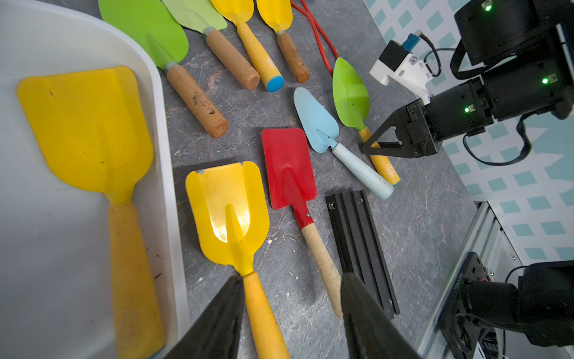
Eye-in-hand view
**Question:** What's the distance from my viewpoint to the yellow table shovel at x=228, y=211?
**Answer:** 193 millimetres

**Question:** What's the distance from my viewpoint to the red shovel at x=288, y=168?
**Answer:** 250 millimetres

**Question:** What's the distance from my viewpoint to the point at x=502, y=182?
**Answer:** 514 millimetres

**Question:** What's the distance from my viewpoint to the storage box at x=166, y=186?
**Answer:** 129 millimetres

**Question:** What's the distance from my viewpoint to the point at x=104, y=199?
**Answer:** 161 millimetres

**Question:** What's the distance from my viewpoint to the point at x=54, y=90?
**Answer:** 151 millimetres

